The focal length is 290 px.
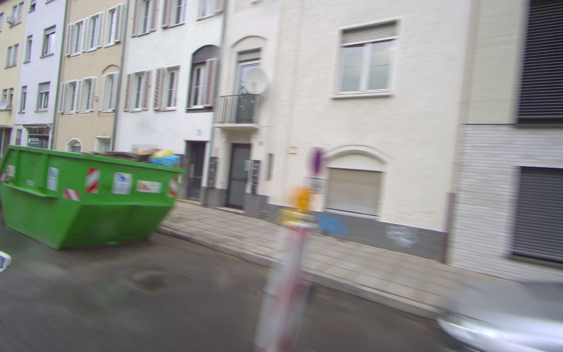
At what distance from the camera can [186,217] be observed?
7.56m

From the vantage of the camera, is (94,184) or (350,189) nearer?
(94,184)

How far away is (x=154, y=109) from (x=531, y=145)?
12166 millimetres

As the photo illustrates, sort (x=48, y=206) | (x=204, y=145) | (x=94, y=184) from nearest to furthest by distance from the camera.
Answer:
(x=94, y=184)
(x=48, y=206)
(x=204, y=145)

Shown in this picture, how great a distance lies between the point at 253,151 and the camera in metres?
9.20

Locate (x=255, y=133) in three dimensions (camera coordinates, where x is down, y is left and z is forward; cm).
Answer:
(-152, 85, 917)

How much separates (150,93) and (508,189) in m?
12.5

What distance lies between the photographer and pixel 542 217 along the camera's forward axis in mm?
5342

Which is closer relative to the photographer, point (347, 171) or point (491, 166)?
point (491, 166)

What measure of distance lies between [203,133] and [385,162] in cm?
640

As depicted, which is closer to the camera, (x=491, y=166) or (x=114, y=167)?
(x=114, y=167)

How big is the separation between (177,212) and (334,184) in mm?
4366

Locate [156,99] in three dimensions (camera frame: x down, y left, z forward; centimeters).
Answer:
(-334, 516, 1182)

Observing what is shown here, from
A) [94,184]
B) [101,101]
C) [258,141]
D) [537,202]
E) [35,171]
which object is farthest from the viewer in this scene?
[101,101]

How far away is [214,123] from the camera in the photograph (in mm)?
9600

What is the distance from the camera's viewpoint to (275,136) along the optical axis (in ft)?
29.1

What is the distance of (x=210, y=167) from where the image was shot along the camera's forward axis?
32.5 feet

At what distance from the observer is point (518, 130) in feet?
18.0

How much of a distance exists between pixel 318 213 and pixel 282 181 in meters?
1.42

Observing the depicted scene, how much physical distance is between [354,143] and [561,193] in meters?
4.03

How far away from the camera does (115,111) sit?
13462 mm

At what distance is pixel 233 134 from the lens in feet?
33.0

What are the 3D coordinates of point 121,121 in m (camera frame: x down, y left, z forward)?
(-2.74, 7.39, 13.28)
